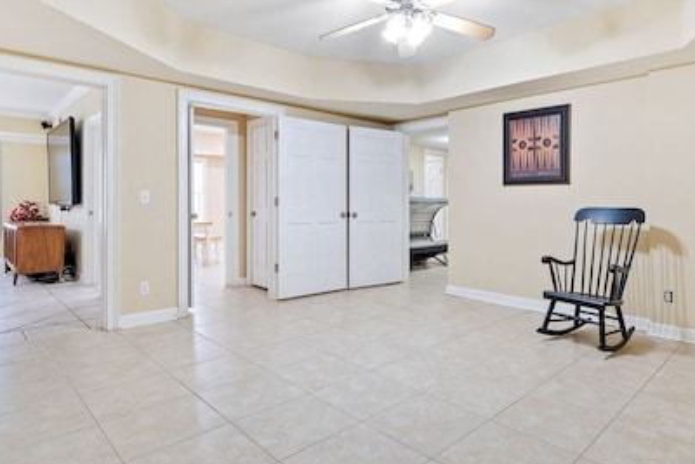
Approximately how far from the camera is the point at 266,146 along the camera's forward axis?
17.9ft

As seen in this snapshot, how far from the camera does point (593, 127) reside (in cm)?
377

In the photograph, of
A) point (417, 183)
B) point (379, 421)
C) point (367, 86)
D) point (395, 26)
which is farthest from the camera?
point (417, 183)

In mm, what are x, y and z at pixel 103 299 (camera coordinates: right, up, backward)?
(-2075, -567, -4234)

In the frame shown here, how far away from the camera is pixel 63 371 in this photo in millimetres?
3296

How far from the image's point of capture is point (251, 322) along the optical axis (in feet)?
14.1

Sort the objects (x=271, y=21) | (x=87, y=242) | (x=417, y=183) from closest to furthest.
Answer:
(x=271, y=21) → (x=87, y=242) → (x=417, y=183)

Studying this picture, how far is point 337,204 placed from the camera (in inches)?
216

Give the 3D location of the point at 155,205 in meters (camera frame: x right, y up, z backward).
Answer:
(-1.75, 0.27, -4.42)

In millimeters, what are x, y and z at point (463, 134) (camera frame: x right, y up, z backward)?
(1421, 1183, -4987)

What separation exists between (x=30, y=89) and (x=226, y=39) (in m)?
3.95

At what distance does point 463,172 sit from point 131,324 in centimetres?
370

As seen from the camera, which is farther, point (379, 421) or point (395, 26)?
point (395, 26)

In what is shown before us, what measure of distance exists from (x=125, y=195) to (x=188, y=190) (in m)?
0.55

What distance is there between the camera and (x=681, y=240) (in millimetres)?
3208

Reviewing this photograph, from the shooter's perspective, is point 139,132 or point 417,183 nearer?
point 139,132

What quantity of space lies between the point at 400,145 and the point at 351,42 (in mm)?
2000

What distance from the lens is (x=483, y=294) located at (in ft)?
15.9

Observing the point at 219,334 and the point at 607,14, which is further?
the point at 219,334

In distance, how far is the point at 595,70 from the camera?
3374 mm

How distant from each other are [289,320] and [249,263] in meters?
2.03

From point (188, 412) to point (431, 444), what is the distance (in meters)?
1.32

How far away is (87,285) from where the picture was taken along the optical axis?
6.44 metres
